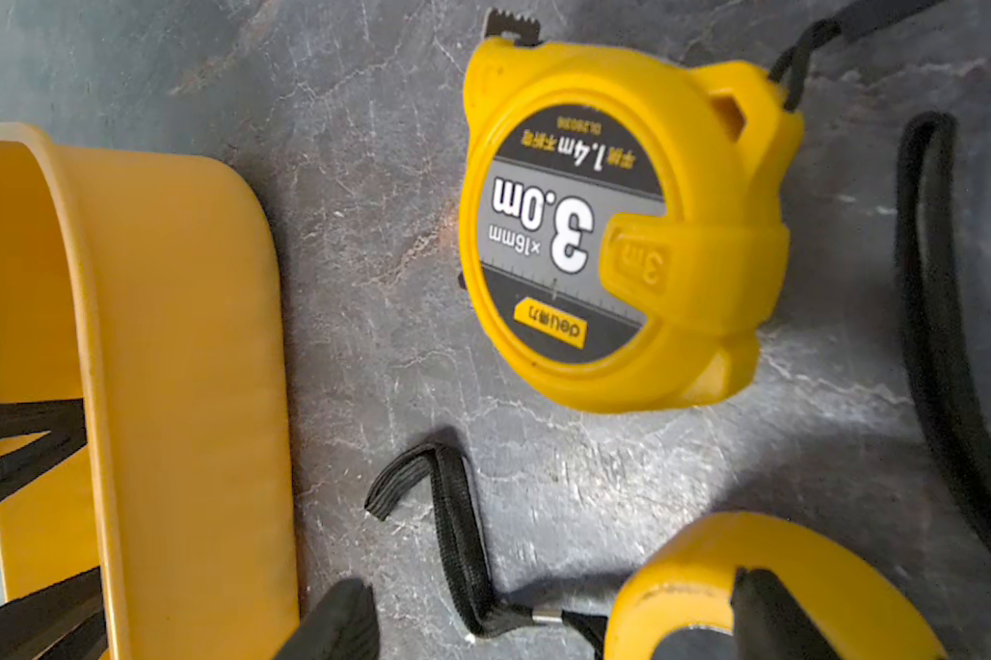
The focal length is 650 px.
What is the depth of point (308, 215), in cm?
22.0
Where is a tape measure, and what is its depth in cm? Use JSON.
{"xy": [623, 233], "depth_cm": 10.0}
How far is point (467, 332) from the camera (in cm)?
17.5
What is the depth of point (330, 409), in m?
0.224
